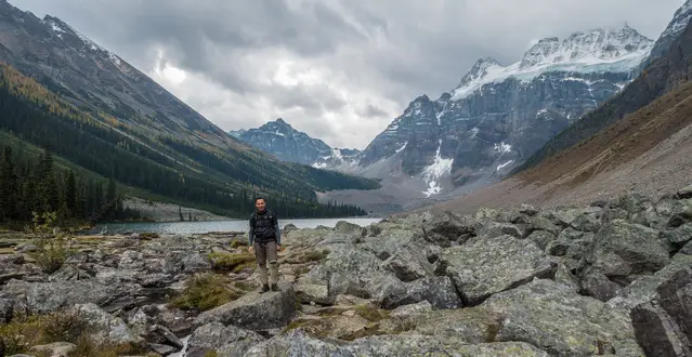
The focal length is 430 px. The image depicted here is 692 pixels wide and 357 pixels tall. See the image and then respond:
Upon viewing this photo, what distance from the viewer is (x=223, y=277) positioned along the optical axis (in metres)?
21.1

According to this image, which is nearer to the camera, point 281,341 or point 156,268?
point 281,341

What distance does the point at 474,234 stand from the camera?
85.5 ft

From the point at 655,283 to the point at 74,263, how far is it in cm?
2795

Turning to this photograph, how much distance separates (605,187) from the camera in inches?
3142

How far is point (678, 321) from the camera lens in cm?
670

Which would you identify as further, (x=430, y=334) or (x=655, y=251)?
(x=655, y=251)

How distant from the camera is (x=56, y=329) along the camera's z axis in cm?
1041

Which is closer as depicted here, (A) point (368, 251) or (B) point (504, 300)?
(B) point (504, 300)

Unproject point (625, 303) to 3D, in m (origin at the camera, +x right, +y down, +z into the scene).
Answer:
(6.15, 2.75, 9.45)

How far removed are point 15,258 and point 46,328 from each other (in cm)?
2405

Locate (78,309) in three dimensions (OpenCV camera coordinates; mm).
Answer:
(-6872, 3380, 11039)

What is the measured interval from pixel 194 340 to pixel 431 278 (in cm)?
680

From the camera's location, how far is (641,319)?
23.3ft

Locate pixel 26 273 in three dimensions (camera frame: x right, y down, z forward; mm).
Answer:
(-16542, 4907, 22250)

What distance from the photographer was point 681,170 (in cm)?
6181

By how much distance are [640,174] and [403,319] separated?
81.0 meters

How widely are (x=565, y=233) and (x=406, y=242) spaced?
7265 millimetres

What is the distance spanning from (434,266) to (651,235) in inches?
276

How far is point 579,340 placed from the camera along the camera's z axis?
24.7 feet

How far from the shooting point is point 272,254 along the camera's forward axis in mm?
15641

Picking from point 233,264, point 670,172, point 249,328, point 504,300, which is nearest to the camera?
point 504,300

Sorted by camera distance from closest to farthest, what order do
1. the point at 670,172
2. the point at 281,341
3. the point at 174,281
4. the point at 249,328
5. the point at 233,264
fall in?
the point at 281,341 < the point at 249,328 < the point at 174,281 < the point at 233,264 < the point at 670,172
